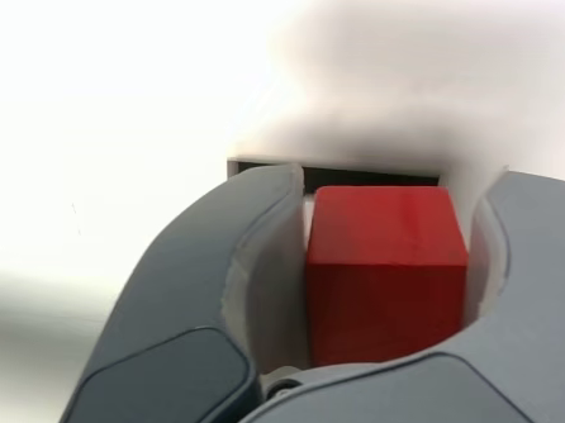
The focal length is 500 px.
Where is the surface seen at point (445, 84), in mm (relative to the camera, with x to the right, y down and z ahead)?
(67, -53, 202)

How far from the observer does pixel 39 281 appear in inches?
11.00

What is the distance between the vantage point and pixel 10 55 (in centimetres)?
21.3

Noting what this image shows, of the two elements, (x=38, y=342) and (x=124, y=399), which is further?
(x=38, y=342)

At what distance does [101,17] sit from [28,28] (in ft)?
0.106

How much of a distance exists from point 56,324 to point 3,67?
152 mm

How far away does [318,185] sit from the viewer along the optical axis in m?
0.232

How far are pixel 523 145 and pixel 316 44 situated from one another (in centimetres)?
10.0

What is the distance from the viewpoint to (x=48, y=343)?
0.306 m

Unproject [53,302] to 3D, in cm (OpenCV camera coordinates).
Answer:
(-13.1, 5.2, 28.7)

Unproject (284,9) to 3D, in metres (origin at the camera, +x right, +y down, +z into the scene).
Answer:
(0.001, -0.079, 0.193)

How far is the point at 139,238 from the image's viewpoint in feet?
0.845

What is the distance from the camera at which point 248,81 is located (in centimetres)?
20.9

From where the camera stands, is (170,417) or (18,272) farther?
(18,272)

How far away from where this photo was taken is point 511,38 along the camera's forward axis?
7.47 inches

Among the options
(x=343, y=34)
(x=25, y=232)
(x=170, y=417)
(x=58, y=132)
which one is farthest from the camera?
(x=25, y=232)

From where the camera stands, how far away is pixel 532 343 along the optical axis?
2.41 inches

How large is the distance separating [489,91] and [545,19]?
0.033 m

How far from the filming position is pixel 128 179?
0.240m

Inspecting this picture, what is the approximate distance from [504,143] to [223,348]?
18.3cm

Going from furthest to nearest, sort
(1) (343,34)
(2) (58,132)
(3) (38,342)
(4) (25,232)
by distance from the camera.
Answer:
1. (3) (38,342)
2. (4) (25,232)
3. (2) (58,132)
4. (1) (343,34)

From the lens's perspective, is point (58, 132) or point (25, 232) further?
point (25, 232)

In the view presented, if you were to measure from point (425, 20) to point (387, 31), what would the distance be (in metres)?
0.015
